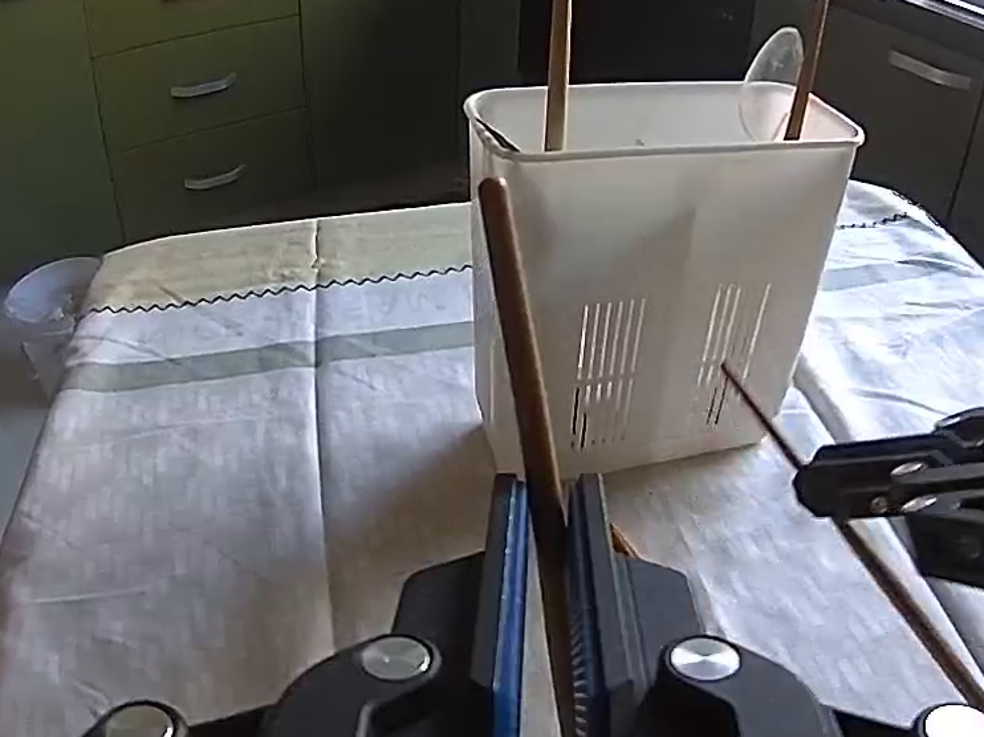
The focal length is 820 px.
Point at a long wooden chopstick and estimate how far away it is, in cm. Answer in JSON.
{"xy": [928, 634], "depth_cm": 27.9}
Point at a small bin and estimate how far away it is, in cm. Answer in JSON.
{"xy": [670, 239], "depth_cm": 28.7}
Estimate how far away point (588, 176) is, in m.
0.26
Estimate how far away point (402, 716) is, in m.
0.07
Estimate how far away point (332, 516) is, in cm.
32.7
